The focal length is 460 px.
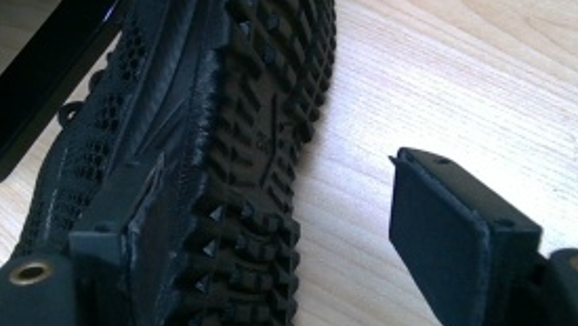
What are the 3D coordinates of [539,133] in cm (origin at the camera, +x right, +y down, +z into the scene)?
(10.6, -1.3, 20.6)

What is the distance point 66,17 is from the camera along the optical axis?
9.83 inches

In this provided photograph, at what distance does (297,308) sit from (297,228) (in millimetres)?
35

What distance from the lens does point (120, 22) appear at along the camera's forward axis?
254 millimetres

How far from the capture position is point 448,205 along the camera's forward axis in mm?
83

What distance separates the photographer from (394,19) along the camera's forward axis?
0.236 meters

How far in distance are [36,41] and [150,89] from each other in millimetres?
157

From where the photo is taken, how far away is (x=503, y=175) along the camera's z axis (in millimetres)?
201

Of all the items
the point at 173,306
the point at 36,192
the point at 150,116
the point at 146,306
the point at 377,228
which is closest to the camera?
the point at 146,306

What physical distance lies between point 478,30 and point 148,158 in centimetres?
18.9

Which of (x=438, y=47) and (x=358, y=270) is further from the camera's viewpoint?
(x=438, y=47)

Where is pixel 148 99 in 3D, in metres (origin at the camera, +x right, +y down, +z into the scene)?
(-0.043, -0.019, 0.136)

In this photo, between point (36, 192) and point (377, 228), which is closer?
point (36, 192)

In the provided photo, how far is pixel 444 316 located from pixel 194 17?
0.339ft

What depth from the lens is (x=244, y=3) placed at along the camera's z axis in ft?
0.446

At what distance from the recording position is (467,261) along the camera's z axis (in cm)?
7.8

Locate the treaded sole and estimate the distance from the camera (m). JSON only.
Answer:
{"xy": [230, 108], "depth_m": 0.136}

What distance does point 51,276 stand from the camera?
0.063m
